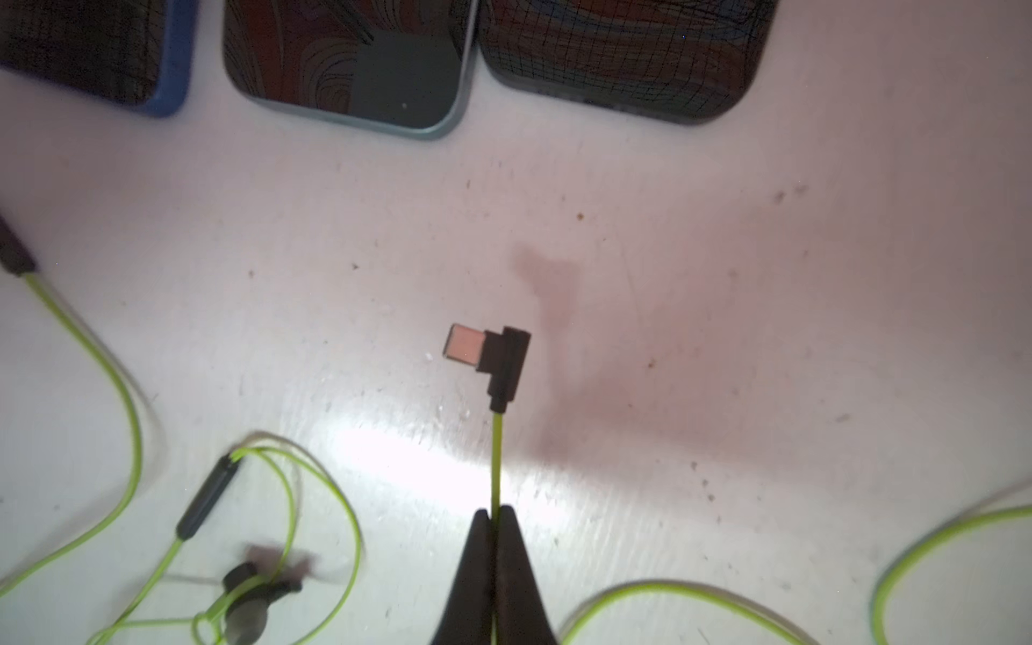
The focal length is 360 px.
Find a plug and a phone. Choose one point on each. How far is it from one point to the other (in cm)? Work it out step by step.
Plug: pixel (496, 352), depth ≈ 9.3 cm
Phone: pixel (367, 63), depth ≈ 10.1 cm
Difference across the image ≈ 8.3 cm
Depth difference = 10.1 - 9.3 = 0.8 cm
Distance = √(difference across the image² + depth difference²) = √(8.3² + 0.8²) = 8.3 cm
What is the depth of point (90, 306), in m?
0.13
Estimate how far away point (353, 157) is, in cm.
11.2
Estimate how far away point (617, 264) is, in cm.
10.8
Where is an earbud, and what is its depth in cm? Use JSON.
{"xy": [249, 610], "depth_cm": 12.1}
